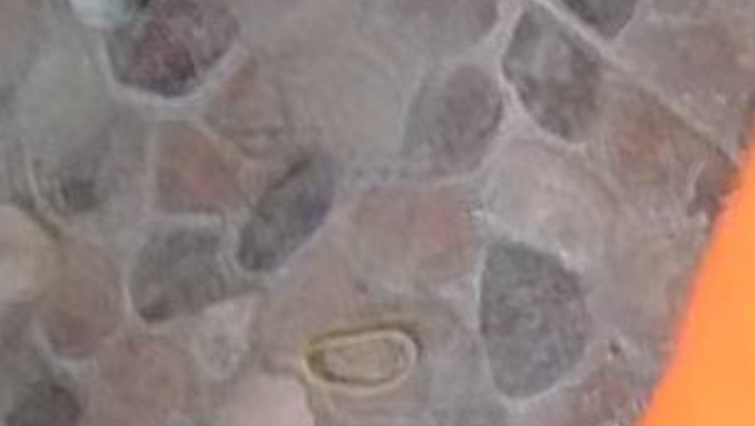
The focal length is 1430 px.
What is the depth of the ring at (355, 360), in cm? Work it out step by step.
Opposite edges: (304, 370), (421, 353)
Physical span ≈ 3.9 cm
Span in the image = √((421 − 304)² + (370 − 353)²) = 118 px
Distance = focal length × physical span / span in the image = 1430 × 3.9 / 118 = 47.3 cm
